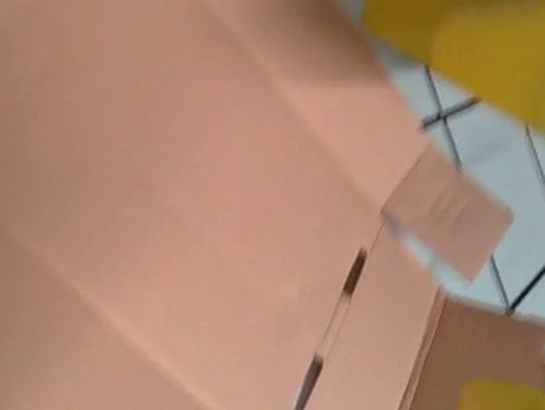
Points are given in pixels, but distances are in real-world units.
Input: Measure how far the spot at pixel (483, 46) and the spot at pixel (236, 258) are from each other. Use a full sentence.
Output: The distance of the spot at pixel (483, 46) from the spot at pixel (236, 258) is about 0.092 metres.
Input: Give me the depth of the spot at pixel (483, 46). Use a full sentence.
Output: Relative to the camera, the spot at pixel (483, 46) sits at a depth of 0.172 metres.
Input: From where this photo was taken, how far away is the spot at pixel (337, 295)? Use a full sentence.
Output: The distance between the camera and the spot at pixel (337, 295) comes out to 0.240 metres.
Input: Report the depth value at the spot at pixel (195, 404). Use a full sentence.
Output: As far as I can tell, the spot at pixel (195, 404) is 0.183 metres from the camera.
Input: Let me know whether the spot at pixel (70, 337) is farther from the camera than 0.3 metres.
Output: No.
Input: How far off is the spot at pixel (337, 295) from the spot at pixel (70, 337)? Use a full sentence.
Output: The segment joining the spot at pixel (70, 337) and the spot at pixel (337, 295) has a length of 0.108 metres.
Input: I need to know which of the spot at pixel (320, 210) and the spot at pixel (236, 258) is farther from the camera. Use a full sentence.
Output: Out of the spot at pixel (320, 210) and the spot at pixel (236, 258), the one further from the camera is the spot at pixel (320, 210).
